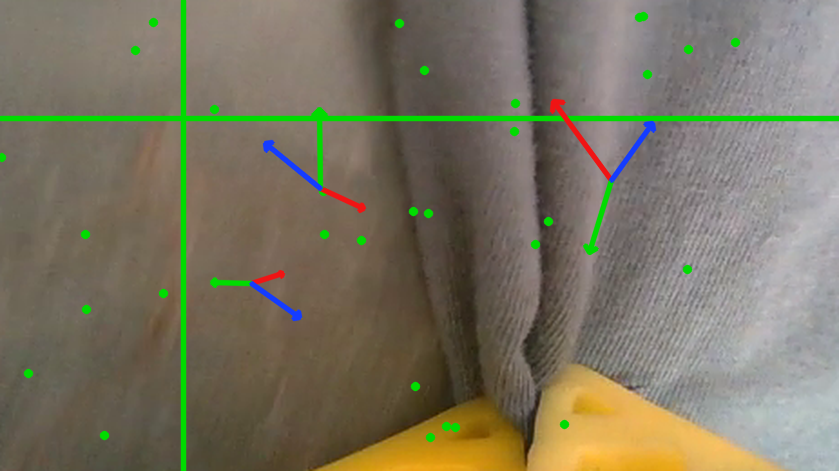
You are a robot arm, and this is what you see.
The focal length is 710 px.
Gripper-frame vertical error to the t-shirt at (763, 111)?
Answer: 3.1 centimeters up.
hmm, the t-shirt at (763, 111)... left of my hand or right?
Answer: Right.
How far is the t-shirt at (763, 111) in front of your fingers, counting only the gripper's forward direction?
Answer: 2.9 centimeters.
